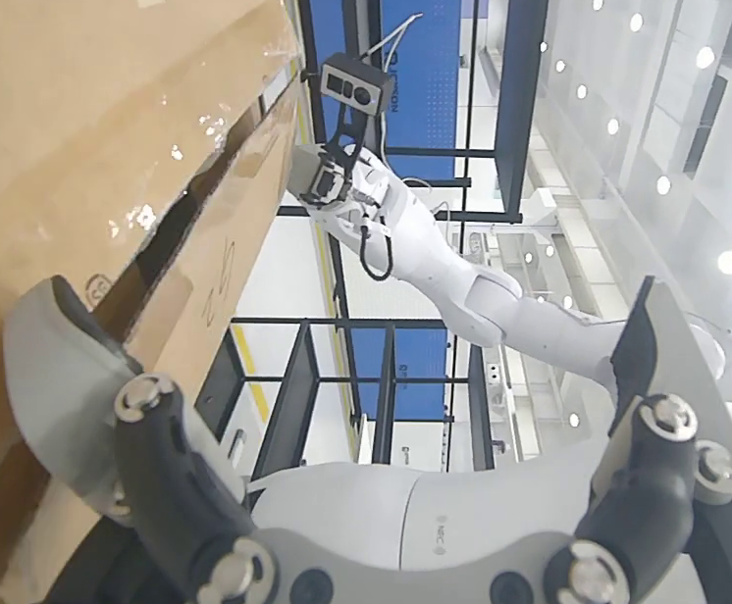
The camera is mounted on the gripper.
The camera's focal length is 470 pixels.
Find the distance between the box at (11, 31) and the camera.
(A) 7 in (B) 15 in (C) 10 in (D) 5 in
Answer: D
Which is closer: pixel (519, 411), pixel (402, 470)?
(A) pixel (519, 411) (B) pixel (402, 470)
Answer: B
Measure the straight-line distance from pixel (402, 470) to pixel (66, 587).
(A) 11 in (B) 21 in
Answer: B
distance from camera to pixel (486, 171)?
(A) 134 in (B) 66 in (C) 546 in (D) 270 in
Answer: A
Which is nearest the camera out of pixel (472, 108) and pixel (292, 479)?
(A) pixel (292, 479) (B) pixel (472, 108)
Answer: A
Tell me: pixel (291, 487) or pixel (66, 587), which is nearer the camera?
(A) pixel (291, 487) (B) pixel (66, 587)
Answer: B
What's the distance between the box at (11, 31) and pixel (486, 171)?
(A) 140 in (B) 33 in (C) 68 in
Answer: A
